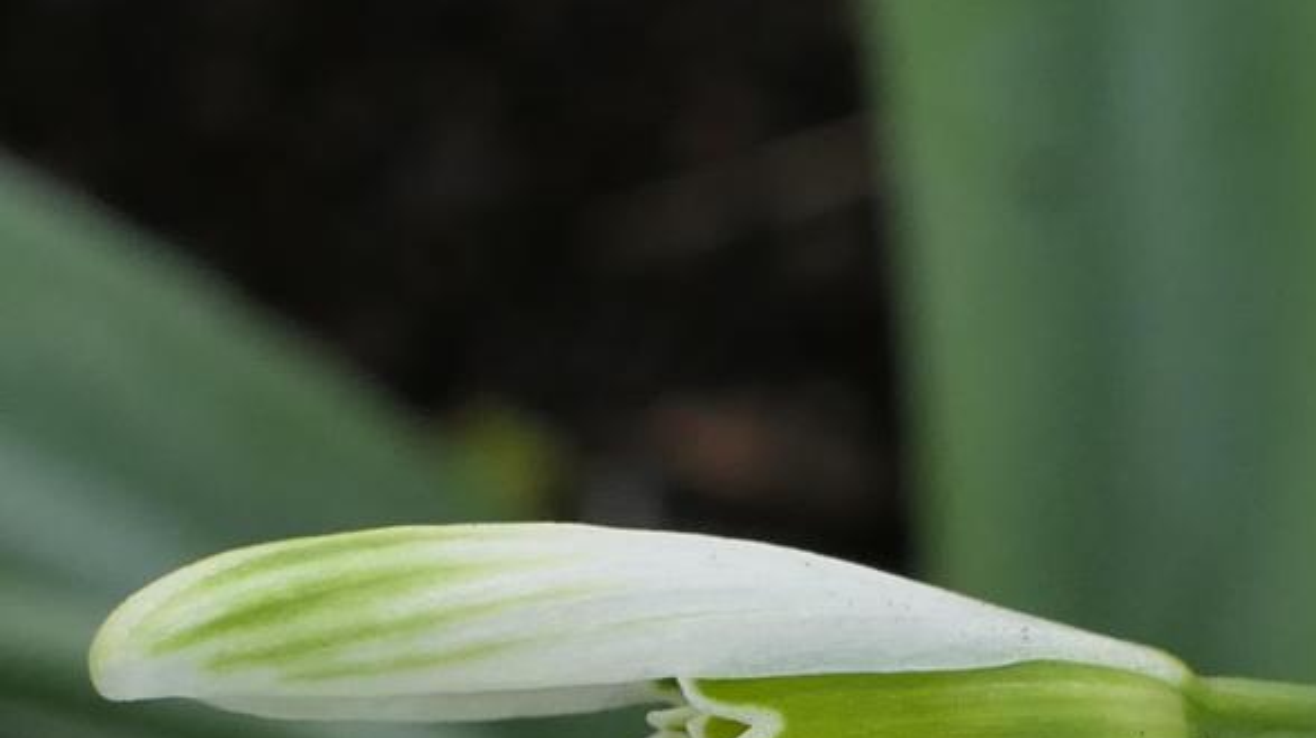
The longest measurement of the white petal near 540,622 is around 24 millimeters.
